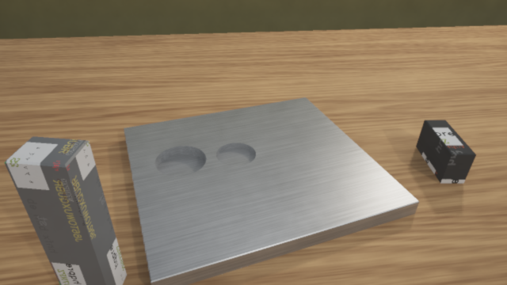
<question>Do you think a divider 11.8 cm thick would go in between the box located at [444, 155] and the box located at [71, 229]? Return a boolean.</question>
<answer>True</answer>
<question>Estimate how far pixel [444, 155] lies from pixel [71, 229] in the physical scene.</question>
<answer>About 26.3 cm</answer>
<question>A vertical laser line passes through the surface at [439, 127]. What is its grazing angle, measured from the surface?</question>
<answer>About 90 deg</answer>
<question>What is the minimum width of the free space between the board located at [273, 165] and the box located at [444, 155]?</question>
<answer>About 4.2 cm</answer>
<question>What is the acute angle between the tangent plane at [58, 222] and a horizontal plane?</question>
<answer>About 90 deg</answer>
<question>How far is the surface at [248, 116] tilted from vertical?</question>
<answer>About 90 deg</answer>
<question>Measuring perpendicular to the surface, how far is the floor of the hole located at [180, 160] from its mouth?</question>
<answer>About 0.9 cm</answer>
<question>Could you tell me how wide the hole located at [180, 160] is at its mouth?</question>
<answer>About 4.0 cm</answer>
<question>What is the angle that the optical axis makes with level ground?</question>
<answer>About 34 deg</answer>
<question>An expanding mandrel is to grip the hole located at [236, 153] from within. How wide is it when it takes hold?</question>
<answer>About 3.3 cm</answer>
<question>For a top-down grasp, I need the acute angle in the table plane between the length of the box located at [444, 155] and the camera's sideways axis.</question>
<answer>About 89 deg</answer>
